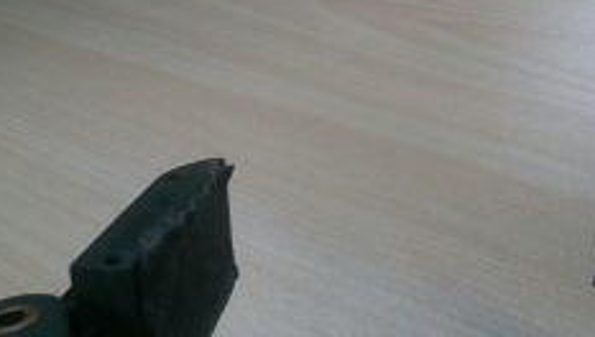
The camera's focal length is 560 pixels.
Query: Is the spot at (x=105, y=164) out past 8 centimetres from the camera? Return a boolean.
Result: true
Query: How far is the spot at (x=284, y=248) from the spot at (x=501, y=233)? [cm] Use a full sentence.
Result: Going straight from the spot at (x=284, y=248) to the spot at (x=501, y=233) covers 5.9 centimetres.
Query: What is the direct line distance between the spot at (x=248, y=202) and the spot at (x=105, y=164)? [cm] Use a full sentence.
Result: The spot at (x=248, y=202) and the spot at (x=105, y=164) are 5.5 centimetres apart.
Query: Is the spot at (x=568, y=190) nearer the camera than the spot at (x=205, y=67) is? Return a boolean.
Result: true
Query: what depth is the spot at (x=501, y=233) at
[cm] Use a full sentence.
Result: Along the camera's viewing axis, the spot at (x=501, y=233) is 14.3 centimetres out.
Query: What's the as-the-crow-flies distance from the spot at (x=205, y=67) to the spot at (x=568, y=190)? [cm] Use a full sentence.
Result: distance from the spot at (x=205, y=67) to the spot at (x=568, y=190) is roughly 13.9 centimetres
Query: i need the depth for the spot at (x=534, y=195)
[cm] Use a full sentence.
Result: The camera depth at the spot at (x=534, y=195) is 14.9 centimetres.
